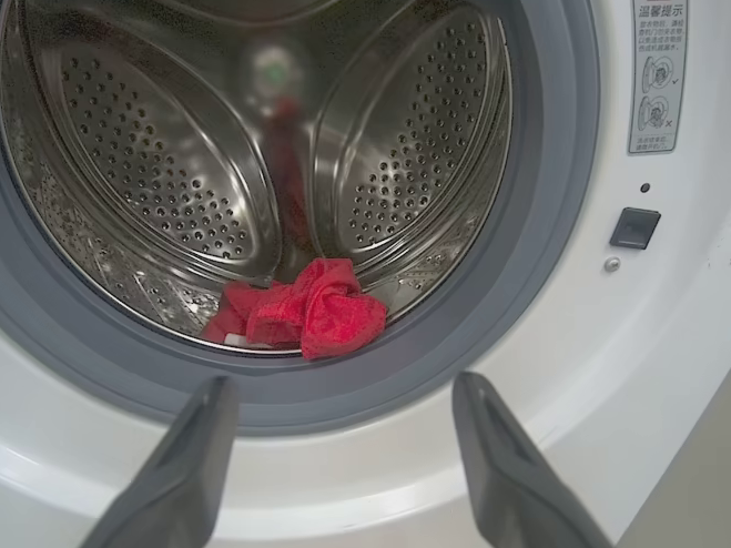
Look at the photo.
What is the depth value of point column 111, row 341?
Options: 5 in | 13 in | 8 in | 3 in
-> 13 in
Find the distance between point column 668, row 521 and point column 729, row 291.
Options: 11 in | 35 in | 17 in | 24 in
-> 24 in
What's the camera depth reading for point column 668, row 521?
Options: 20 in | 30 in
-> 30 in
